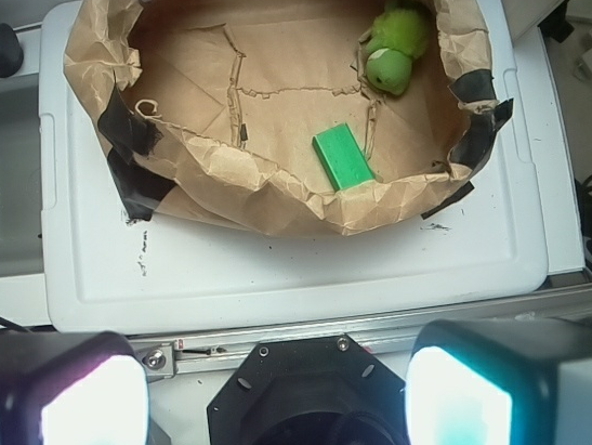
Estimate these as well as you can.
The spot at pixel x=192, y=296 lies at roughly 27.4 cm from the camera.
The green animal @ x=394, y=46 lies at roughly 26.9 cm from the camera.
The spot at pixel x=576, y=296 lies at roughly 30.3 cm from the camera.
